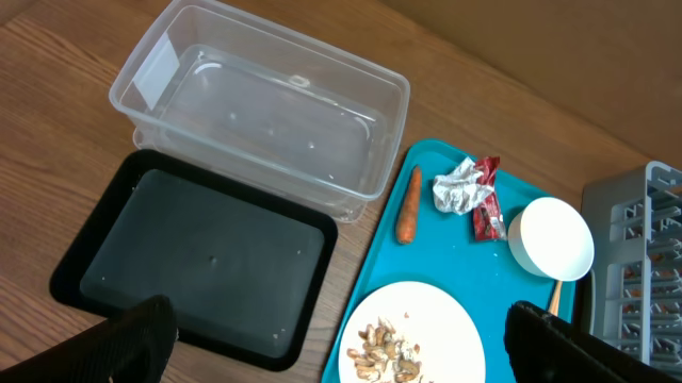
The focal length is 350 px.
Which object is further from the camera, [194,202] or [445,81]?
[445,81]

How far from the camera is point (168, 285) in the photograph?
402 mm

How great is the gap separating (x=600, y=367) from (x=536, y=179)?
592 millimetres

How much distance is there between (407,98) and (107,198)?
380mm

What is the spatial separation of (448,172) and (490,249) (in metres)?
0.13

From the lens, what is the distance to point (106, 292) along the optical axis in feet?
1.27

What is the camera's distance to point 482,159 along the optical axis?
1.752 ft

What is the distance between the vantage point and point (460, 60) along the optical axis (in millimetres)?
634

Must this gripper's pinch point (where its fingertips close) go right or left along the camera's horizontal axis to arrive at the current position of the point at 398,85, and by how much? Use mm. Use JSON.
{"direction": "right", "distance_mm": 73}

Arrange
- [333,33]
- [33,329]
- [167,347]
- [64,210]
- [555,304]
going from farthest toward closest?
[333,33] > [555,304] > [64,210] > [33,329] > [167,347]

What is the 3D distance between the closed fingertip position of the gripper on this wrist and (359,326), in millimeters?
360

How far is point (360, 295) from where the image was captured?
447 millimetres

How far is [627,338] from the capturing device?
42.8 centimetres

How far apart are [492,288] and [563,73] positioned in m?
0.40

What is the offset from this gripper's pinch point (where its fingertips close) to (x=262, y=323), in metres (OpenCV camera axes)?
(-0.094, 0.122, 0.315)

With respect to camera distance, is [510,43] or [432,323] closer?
[432,323]

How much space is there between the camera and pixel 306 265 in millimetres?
444

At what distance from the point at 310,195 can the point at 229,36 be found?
247mm

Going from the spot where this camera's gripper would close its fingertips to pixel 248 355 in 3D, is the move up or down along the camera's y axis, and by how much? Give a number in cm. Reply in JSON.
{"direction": "down", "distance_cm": 15.3}

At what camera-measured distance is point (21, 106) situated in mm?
432

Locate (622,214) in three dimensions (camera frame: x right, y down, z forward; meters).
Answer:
(0.419, 0.032, 0.512)

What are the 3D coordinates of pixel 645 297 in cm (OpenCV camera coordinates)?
(37.8, 13.0, 42.8)

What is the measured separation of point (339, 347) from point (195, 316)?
172 millimetres

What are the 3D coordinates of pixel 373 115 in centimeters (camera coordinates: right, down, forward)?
(4.7, -12.0, 53.2)

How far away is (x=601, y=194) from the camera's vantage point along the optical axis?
566mm

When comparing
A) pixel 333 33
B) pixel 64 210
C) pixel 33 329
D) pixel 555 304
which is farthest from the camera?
pixel 333 33

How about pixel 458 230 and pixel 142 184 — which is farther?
pixel 458 230
